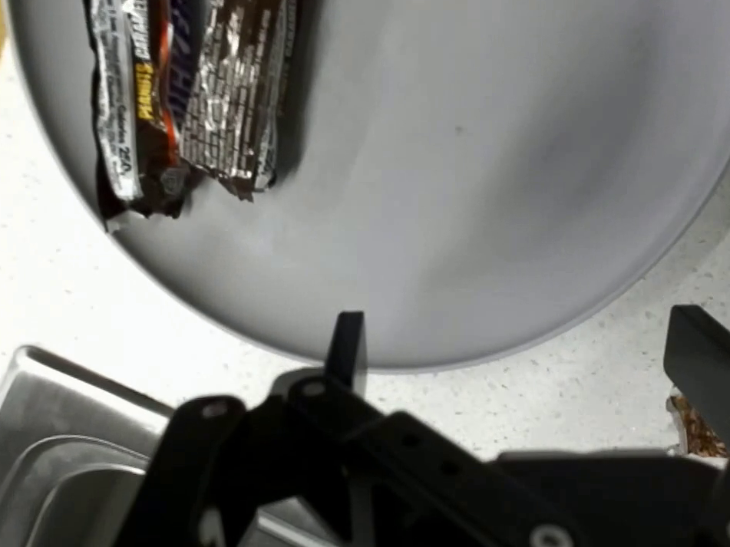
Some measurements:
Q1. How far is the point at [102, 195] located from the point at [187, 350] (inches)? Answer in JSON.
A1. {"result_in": 3.5}

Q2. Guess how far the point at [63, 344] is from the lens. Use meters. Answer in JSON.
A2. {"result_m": 0.280}

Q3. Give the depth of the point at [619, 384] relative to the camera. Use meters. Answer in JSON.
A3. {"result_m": 0.245}

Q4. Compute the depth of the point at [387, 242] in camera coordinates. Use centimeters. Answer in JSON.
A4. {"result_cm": 23.3}

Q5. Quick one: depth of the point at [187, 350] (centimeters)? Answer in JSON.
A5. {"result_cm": 27.1}

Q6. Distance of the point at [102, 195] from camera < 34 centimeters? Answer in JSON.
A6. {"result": true}

